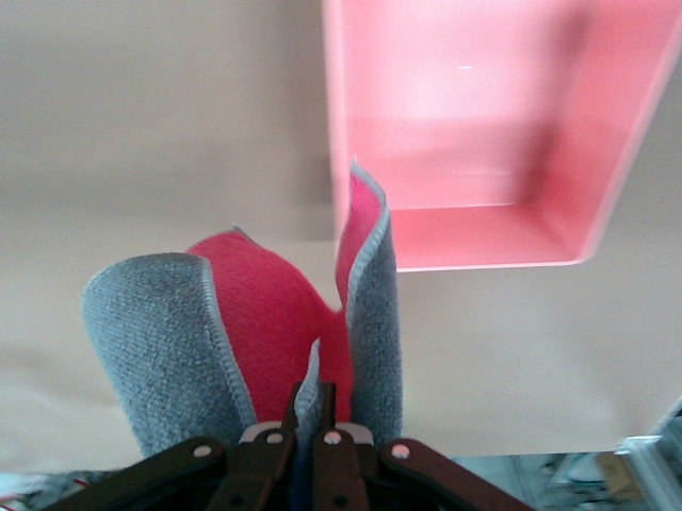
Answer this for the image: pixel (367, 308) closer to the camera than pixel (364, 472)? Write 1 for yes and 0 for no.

0

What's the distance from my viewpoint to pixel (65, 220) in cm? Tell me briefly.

47 cm, roughly.

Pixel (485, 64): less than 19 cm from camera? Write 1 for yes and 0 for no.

0

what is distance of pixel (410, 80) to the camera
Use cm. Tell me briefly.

Maybe 39 cm.

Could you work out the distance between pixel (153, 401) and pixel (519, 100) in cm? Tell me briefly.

Straight line: 41 cm.

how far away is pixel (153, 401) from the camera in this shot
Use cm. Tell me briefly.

Close to 15 cm.

